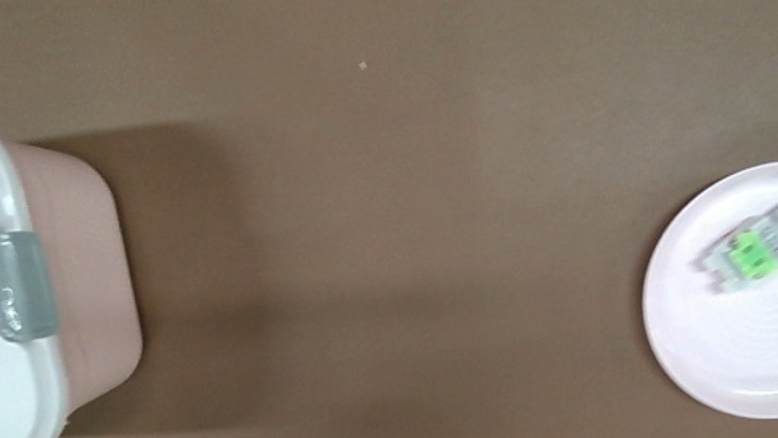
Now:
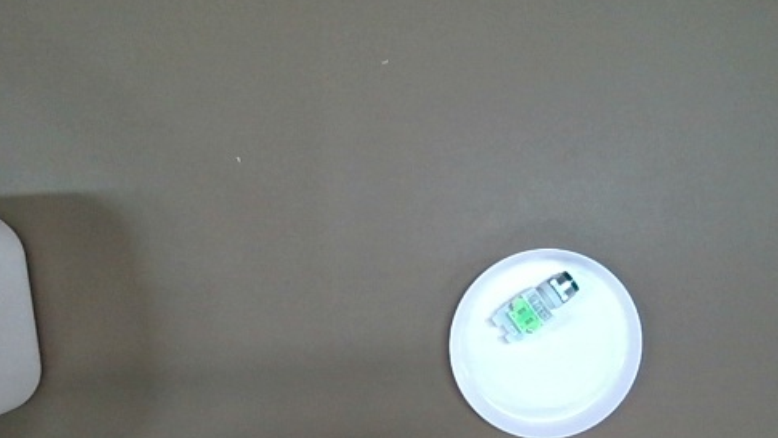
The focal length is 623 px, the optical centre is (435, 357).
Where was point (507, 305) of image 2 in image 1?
[726, 242]
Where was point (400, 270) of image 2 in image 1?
[576, 200]
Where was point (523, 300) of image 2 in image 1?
[752, 235]
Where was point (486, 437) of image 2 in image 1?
[688, 415]
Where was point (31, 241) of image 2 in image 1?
[120, 185]
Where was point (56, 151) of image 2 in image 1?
[143, 72]
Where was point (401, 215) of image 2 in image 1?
[579, 126]
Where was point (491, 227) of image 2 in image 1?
[703, 135]
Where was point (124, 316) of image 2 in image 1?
[232, 274]
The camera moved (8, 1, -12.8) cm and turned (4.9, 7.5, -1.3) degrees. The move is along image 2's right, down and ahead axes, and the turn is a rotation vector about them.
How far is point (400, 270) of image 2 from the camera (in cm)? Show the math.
Match in image 1: (576, 200)
Lens distortion: small
Without the rotation = (576, 200) rotated by (-4.9, -7.5, 1.3) degrees = (493, 260)
Disparity in x = 493 - 400 = 93 px
Pixels from centre = 493 - 435 = 58 px
Depth = (focal length * move right - pixels from centre * move ahead) / disparity = (623 * 8 - 58 * (-12.8)) / 93 = (4984 - (-742.4)) / 93 = 5726.4 / 93 = 61.6 cm
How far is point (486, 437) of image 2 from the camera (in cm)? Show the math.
Match in image 1: (688, 415)
Lens distortion: small
Without the rotation = (688, 415) rotated by (-4.9, -7.5, 1.3) degrees = (598, 470)
Disparity in x = 598 - 486 = 112 px
Pixels from centre = 598 - 435 = 163 px
Depth = (focal length * move right - pixels from centre * move ahead) / disparity = (623 * 8 - 163 * (-12.8)) / 112 = (4984 - (-2086.4)) / 112 = 7070.4 / 112 = 63.1 cm
